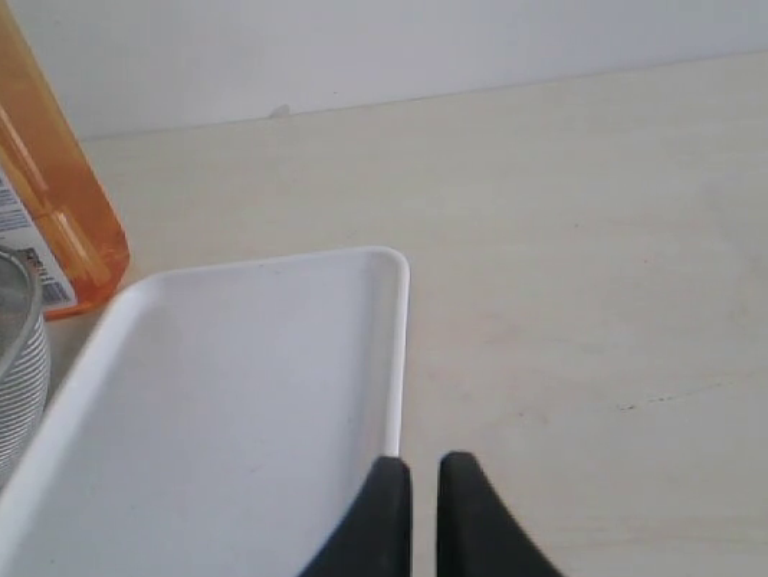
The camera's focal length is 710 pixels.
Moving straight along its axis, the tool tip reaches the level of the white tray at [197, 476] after 8.0 inches.
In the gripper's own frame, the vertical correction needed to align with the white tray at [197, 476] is 4.9 inches down.
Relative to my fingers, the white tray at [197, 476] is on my left.
